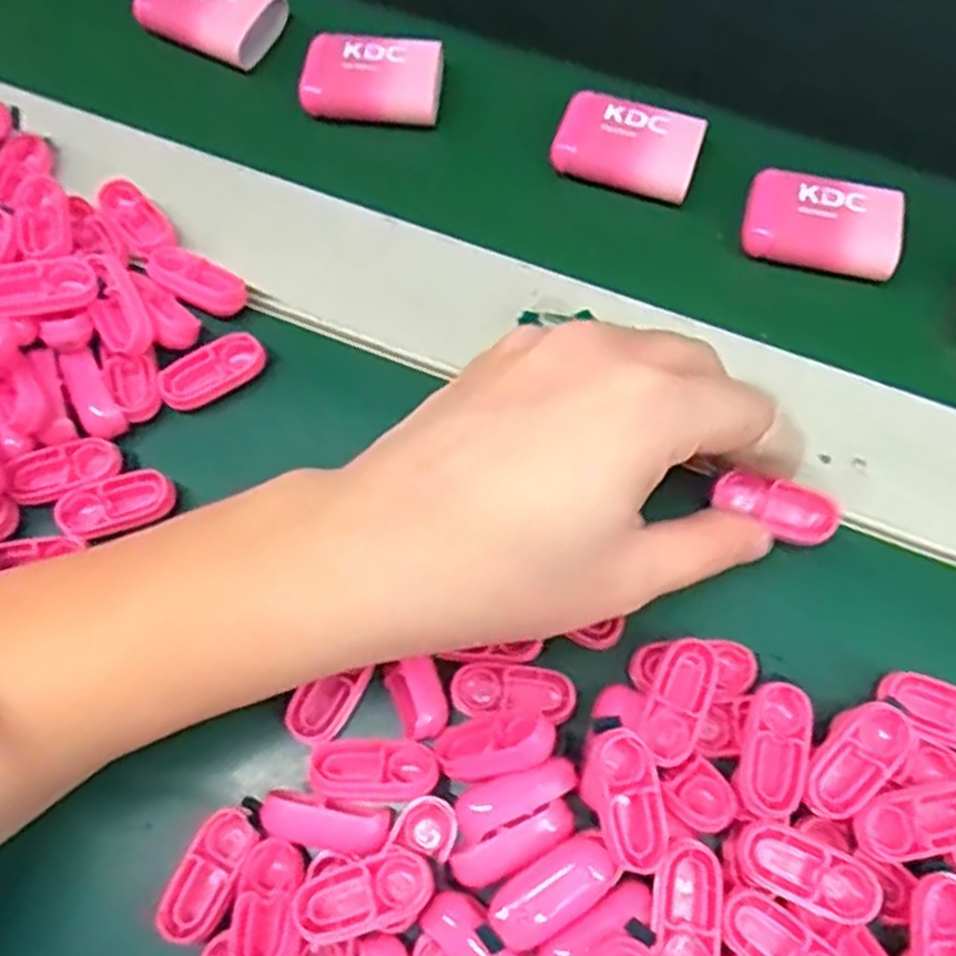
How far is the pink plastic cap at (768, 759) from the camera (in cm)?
23.0
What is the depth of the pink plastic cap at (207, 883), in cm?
22.5
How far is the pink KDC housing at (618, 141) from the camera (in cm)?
31.2
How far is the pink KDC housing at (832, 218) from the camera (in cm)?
30.2
